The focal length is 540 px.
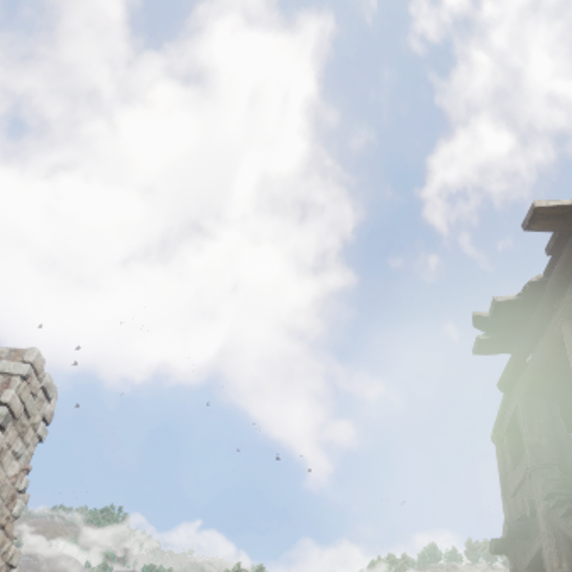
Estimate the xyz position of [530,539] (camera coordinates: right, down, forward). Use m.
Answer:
(4.47, 4.63, 8.99)

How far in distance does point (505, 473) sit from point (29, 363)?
10.7 meters

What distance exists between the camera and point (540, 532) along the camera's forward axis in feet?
26.2

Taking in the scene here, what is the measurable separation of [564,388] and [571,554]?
3492 millimetres

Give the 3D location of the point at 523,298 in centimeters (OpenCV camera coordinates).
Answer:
(411, 25, 889)

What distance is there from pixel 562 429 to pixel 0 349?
12.0 metres

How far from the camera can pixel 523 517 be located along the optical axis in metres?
9.10

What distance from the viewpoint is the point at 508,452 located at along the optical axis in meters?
10.6

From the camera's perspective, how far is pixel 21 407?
12337 mm

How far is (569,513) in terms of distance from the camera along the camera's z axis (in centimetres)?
725

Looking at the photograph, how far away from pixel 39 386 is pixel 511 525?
35.2 feet

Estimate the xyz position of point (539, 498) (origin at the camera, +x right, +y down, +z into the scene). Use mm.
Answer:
(4231, 3562, 8277)

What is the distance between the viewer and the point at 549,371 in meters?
8.97

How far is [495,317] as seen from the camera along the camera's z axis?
9072 mm

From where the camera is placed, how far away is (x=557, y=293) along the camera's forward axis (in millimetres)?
8461

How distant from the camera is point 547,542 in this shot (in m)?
7.71
